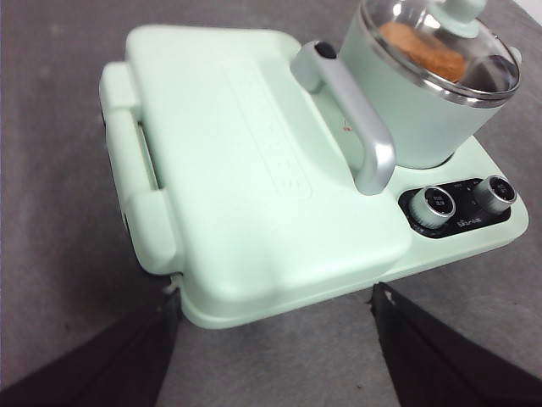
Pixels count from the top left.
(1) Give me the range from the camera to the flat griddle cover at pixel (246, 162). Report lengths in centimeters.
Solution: 27.4
